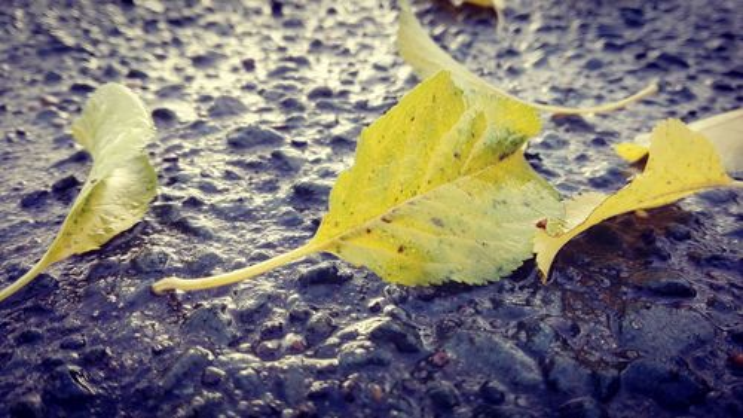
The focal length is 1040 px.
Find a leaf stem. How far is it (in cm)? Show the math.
Position in the image: (235, 274)
Edge pixels: (155, 292), (323, 247)
Span in pixels = √((323 − 155)² + (292 − 247)²) = 174 px
Physical span ≈ 2.8 cm
Distance = focal length × physical span / span in pixels = 1040 × 2.8 / 174 = 16.7 cm
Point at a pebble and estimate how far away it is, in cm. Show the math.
Position in the image: (497, 359)
Edge pixels: (451, 338), (543, 381)
Span in pixels = √((543 − 451)² + (381 − 338)²) = 102 px
Physical span ≈ 1.5 cm
Distance = focal length × physical span / span in pixels = 1040 × 1.5 / 102 = 15.3 cm
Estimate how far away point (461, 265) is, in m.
0.160
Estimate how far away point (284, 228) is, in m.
0.183
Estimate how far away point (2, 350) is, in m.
0.158
